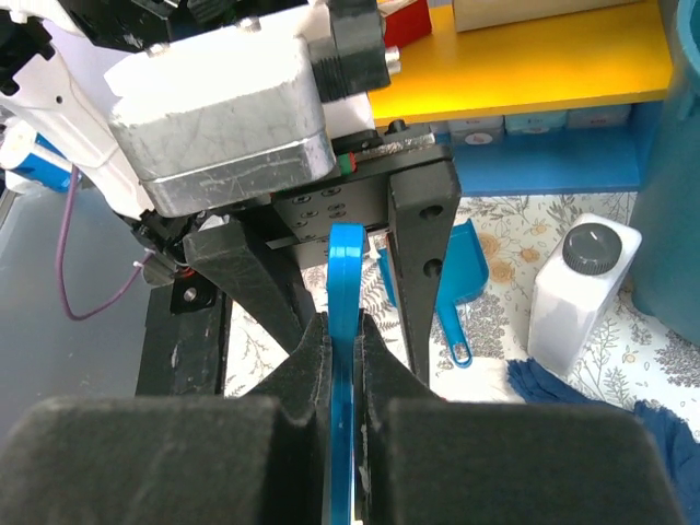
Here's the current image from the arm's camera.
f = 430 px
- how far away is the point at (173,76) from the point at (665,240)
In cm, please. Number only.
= 37.2
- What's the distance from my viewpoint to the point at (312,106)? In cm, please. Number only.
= 8.6
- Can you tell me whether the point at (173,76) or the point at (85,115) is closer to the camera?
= point at (173,76)
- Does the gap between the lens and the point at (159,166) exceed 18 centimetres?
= No.
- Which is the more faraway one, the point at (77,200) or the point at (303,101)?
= point at (77,200)
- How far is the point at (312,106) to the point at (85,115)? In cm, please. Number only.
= 43.1
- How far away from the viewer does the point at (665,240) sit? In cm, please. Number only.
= 32.9
